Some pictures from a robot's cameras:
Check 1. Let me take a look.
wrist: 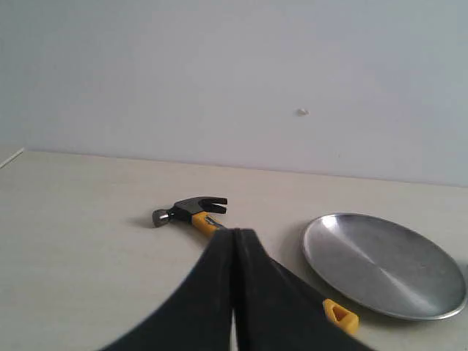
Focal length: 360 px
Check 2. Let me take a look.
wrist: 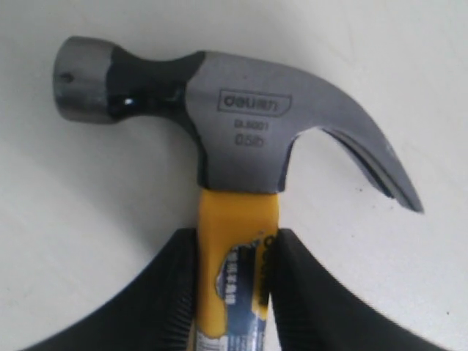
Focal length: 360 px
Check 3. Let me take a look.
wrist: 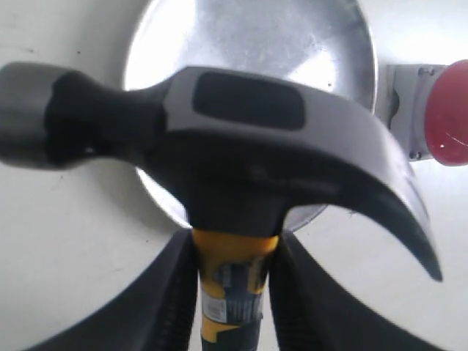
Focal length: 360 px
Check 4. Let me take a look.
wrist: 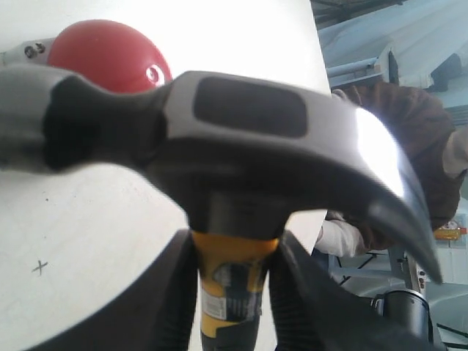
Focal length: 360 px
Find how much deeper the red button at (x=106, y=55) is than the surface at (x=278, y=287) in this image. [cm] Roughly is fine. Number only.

12

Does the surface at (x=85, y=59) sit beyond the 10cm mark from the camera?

yes

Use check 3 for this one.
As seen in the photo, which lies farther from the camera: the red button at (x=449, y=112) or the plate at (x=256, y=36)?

red button

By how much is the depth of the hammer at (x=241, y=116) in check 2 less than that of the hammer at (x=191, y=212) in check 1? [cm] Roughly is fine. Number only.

42

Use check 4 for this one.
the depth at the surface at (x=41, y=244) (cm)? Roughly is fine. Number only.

24

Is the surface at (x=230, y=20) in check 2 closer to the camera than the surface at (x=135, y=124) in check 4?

no

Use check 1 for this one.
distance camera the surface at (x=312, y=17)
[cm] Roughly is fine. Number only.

58

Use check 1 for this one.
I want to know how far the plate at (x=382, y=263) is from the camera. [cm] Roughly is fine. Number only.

48

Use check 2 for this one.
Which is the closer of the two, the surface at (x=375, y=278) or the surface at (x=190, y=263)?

surface at (x=190, y=263)

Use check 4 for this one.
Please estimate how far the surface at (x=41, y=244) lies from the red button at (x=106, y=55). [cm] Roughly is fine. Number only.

13

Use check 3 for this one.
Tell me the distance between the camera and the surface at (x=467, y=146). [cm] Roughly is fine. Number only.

30

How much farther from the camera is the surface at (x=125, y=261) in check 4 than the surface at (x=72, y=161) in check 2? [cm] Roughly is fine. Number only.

18

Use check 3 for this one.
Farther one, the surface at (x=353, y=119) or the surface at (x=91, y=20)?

surface at (x=91, y=20)

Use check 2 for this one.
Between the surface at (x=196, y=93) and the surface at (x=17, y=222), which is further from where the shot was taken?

surface at (x=17, y=222)

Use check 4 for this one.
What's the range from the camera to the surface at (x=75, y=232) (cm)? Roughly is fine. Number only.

26

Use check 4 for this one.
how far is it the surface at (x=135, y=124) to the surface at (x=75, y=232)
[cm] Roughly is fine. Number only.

22

